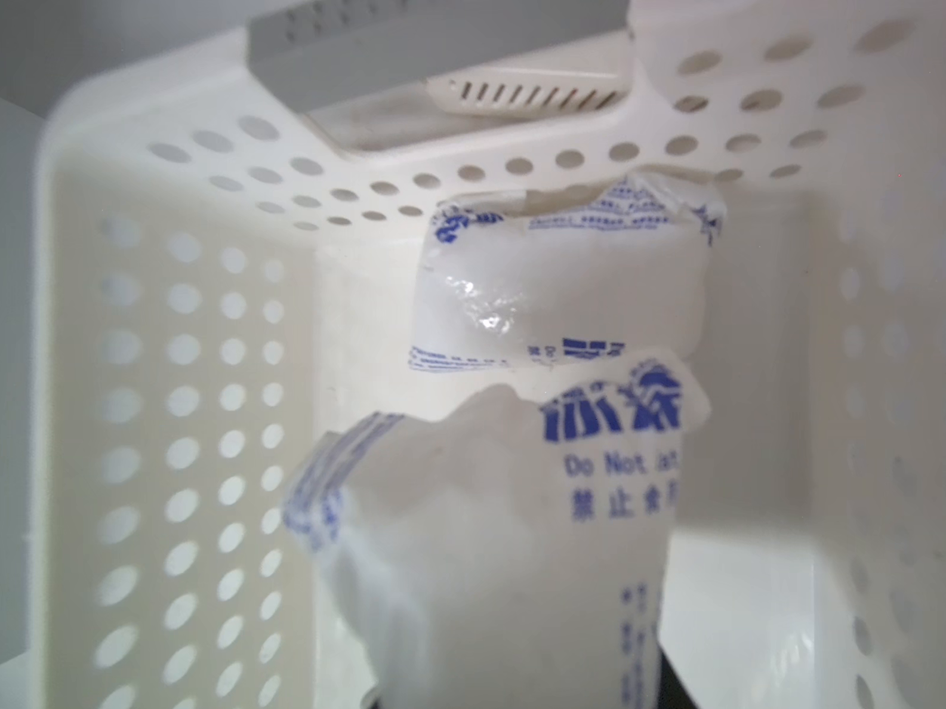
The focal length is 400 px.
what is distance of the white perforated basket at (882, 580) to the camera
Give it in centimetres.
10.3
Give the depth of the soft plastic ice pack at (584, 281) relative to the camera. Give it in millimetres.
106
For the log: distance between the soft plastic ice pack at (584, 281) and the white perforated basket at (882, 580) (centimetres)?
10.5
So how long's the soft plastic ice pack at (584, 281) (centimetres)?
8.1
